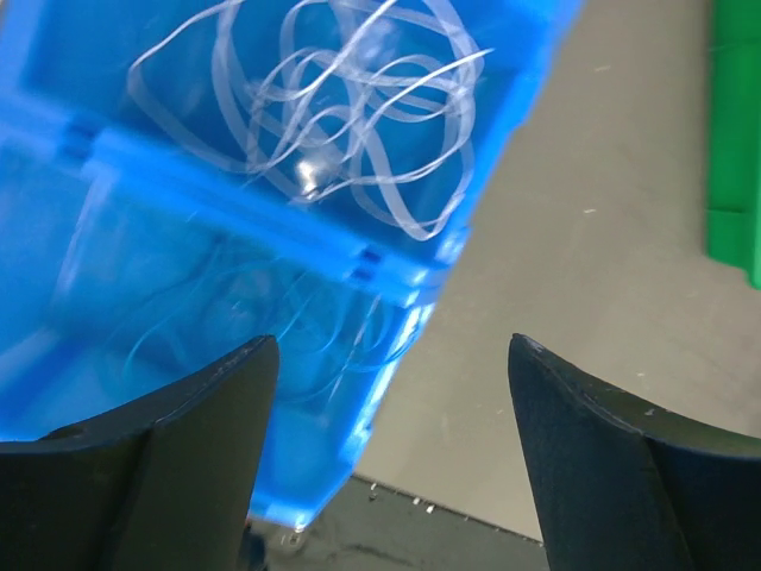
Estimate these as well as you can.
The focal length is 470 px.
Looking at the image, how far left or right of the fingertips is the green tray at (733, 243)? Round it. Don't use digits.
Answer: Right by twenty-eight centimetres.
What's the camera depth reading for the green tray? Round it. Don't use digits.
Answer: Thirty-seven centimetres.
